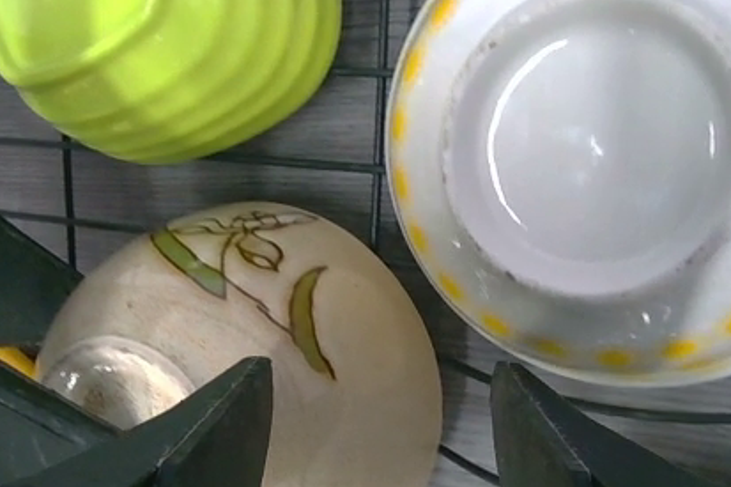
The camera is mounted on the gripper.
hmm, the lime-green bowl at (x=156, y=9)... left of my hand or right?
left
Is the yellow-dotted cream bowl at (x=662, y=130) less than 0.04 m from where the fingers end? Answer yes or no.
no
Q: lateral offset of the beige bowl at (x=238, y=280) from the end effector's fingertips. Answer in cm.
left: 3.1 cm
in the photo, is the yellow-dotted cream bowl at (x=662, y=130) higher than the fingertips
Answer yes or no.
yes
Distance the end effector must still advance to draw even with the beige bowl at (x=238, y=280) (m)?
approximately 0.021 m
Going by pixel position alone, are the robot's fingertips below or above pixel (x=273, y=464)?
above
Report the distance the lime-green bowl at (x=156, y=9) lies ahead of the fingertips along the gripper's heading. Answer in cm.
approximately 6.2 cm
